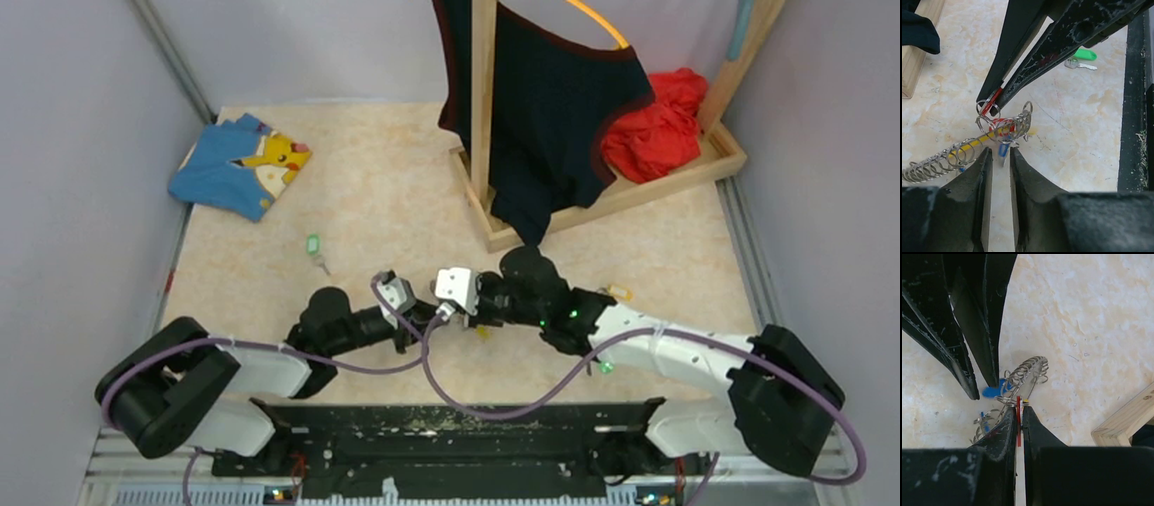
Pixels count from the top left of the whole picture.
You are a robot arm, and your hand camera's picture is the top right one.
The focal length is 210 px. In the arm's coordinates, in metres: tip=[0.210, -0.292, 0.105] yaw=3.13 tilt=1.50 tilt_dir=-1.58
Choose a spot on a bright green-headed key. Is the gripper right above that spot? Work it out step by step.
Bright green-headed key: at (1082, 55)
Going straight down, the gripper lands at: (1004, 193)
Error right in the picture ≈ 0.134 m
Error up in the picture ≈ 0.234 m
Picture right, in the arm's axes = (cos(yaw), sin(yaw)) = (cos(3.13), sin(3.13)) = (-1.000, 0.012)
Picture up, in the arm's axes = (-sin(yaw), cos(yaw)) = (-0.012, -1.000)
Move = error right * picture right + error up * picture up = 0.134 * (-1.000, 0.012) + 0.234 * (-0.012, -1.000) = (-0.137, -0.232) m
Goal = tip + move = (0.210, -0.292) + (-0.137, -0.232) = (0.073, -0.524) m
Distance to move = sqrt((-0.137)^2 + (-0.232)^2) = 0.269 m
Lined up (within 0.02 m)? 0.269 >= 0.02, so no
